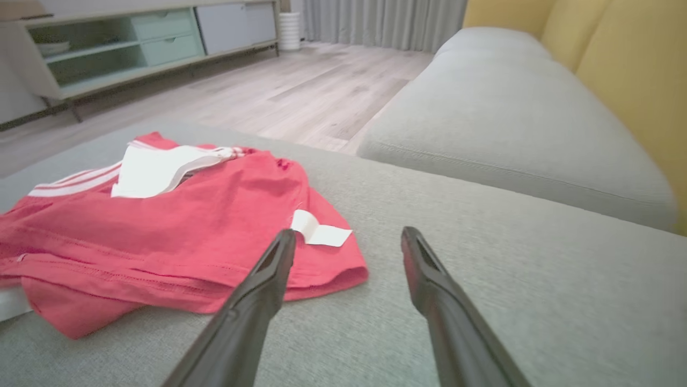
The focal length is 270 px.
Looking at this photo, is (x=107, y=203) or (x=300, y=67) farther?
(x=300, y=67)

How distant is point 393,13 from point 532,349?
3.75 metres

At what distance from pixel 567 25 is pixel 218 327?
6.708 ft

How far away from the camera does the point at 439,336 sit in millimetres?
70

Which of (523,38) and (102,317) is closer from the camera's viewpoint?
(102,317)

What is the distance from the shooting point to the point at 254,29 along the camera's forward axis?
232.4cm

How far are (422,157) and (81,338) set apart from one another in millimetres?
480

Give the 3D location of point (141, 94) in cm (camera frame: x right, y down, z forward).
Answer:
(-141.8, -84.2, 179.9)

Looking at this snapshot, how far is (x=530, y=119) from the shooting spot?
50.7 cm

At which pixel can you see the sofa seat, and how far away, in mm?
(510,119), 507 mm

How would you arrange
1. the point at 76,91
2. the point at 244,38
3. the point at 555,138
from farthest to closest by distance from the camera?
1. the point at 244,38
2. the point at 76,91
3. the point at 555,138

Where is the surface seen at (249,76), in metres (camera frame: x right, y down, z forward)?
(-0.778, -1.135, 2.143)

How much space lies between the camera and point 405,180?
0.33 meters

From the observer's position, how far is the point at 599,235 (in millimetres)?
256

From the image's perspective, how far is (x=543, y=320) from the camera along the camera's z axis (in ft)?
0.59

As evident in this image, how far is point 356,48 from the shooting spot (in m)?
3.17

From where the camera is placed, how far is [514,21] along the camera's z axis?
1950 mm

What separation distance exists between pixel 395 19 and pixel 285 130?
2647mm
